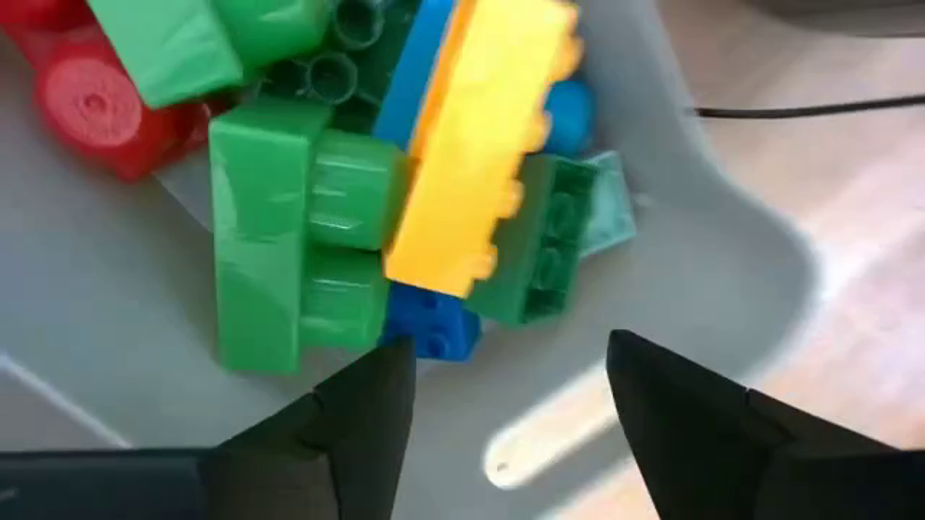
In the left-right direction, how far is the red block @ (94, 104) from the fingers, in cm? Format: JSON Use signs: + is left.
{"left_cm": 9.0}
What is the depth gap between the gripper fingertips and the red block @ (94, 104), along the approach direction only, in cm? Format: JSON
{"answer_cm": 0.8}
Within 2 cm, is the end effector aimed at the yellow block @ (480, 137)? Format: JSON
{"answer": false}
